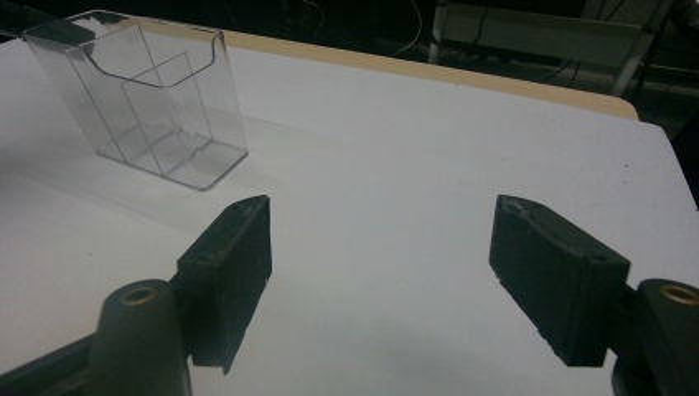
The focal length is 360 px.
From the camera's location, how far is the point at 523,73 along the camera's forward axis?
5.931 ft

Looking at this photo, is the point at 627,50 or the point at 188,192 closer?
the point at 188,192

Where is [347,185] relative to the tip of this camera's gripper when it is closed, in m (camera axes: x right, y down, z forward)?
(-0.010, -0.016, 0.168)

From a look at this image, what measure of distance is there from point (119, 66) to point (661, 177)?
436 mm

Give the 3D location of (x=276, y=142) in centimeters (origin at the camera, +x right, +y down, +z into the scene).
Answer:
(-6.5, -4.9, 32.2)

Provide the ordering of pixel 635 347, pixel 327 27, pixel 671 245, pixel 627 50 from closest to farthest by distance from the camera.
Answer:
1. pixel 635 347
2. pixel 671 245
3. pixel 627 50
4. pixel 327 27

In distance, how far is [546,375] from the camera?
17.8 centimetres

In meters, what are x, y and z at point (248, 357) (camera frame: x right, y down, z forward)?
(-0.052, 0.082, 0.184)

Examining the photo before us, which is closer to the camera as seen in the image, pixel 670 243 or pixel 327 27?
pixel 670 243

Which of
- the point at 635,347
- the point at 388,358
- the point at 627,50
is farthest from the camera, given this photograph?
the point at 627,50

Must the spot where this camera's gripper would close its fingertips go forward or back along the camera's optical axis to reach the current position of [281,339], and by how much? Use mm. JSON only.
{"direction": "forward", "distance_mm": 79}

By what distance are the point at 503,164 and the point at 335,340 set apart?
8.03 inches

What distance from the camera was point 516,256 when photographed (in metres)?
0.09

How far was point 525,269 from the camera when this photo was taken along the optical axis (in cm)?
8.7

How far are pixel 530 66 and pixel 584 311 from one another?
2112mm

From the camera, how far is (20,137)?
327 millimetres

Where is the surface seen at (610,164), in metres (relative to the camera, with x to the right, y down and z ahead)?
(0.222, -0.028, 0.301)

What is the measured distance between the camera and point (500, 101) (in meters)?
0.38

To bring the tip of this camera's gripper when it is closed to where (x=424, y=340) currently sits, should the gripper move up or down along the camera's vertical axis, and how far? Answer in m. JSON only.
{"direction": "down", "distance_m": 0.070}

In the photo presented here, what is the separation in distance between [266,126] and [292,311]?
7.75 inches

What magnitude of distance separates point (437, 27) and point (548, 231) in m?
1.62

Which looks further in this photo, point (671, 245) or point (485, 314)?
point (671, 245)

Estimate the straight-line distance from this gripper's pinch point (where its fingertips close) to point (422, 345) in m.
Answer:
0.11

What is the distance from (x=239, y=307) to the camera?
78 mm

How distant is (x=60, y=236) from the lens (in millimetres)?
242

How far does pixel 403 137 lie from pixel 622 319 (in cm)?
27.3

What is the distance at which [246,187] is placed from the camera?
278 mm
